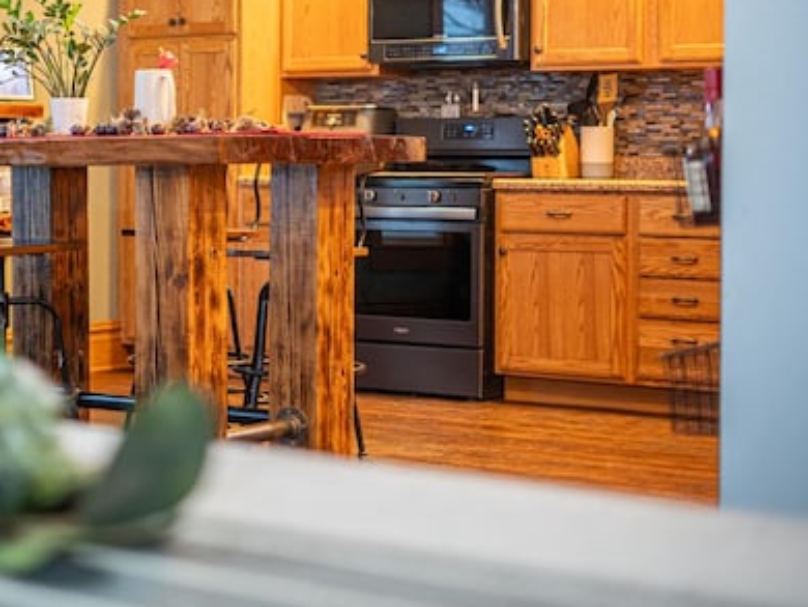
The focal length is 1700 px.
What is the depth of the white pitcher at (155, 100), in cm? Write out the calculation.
Edges: (154, 67), (154, 125)
Actual size: about 15.7 cm
Size in the image = 125 - 67 = 58 px
Depth = focal length * actual size / size in the image = 1700 * 15.7 / 58 = 460.2 cm
